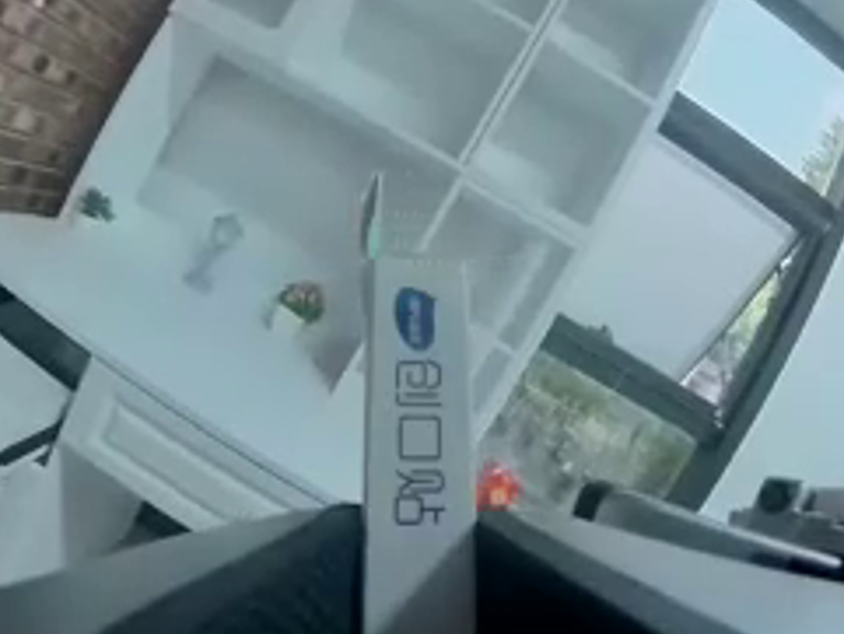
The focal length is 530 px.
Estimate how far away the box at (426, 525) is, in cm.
10.0
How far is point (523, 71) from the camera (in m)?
0.988
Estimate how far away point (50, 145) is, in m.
1.042
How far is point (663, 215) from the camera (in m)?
1.628
